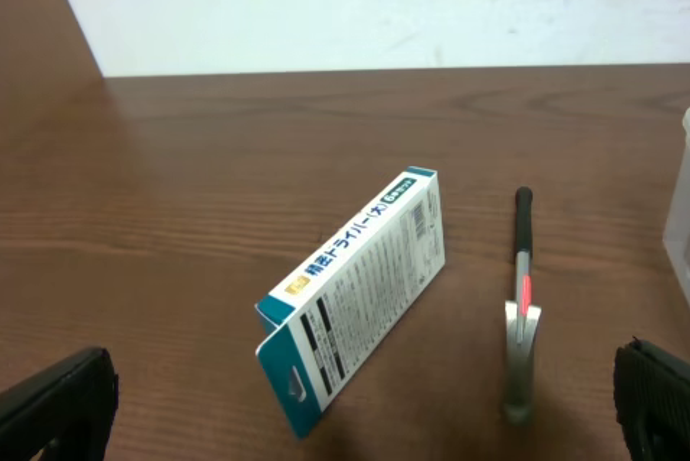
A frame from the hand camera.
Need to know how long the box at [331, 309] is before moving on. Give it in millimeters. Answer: ~145 mm
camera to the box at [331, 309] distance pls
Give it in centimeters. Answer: ~23.0 cm
